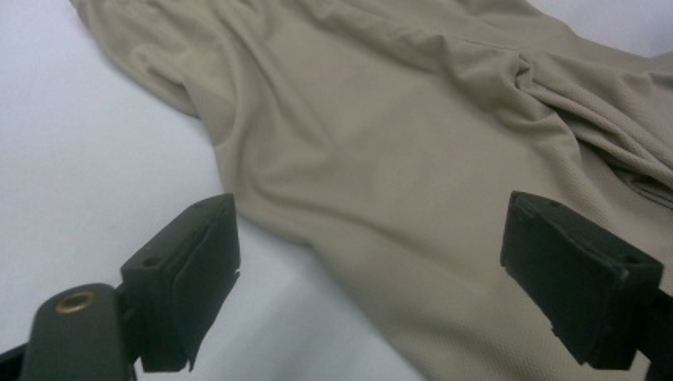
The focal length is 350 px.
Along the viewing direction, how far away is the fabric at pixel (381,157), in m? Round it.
Approx. 0.18 m
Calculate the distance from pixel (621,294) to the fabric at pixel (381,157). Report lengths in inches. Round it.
Approx. 5 in
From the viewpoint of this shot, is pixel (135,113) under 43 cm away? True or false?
True
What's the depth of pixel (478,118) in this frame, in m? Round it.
Approx. 0.20 m
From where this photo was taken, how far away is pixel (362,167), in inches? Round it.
Approx. 7 in
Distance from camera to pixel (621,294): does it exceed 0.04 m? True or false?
True
